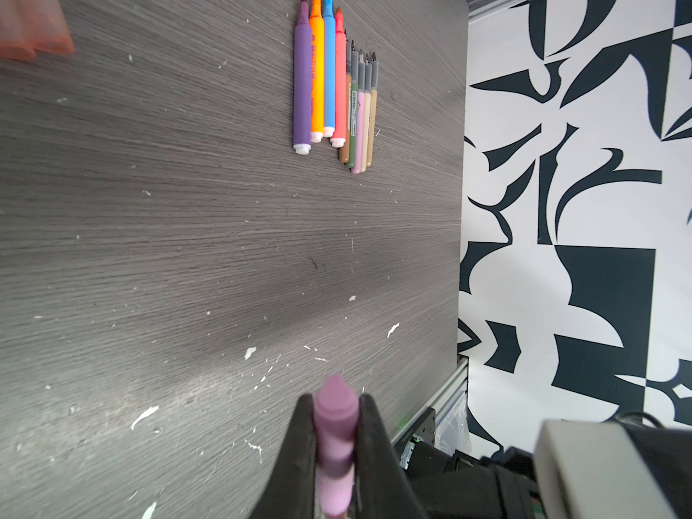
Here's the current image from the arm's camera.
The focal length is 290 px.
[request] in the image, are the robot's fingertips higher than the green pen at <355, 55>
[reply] No.
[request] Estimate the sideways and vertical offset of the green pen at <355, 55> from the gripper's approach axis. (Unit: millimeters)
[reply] Shift 27 mm to the right and 120 mm up.
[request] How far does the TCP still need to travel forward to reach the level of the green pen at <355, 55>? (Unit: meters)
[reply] Around 0.295 m forward.
